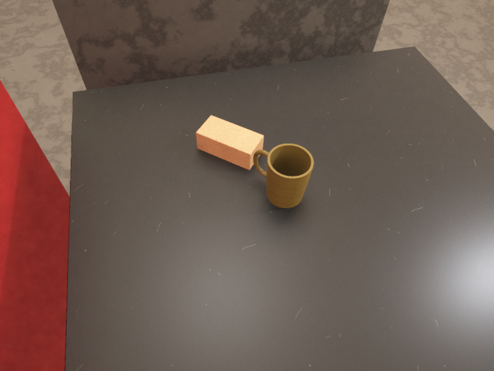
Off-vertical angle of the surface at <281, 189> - 3 degrees
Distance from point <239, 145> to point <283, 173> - 11.4 centimeters
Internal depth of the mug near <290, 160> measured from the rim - 10.5 centimeters
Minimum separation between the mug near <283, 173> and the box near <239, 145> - 1.3 centimeters
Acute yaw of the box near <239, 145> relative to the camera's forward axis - 65 degrees
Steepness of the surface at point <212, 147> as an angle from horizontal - 90 degrees
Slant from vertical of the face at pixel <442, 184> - 90 degrees
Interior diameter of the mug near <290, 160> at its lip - 8.0 centimeters
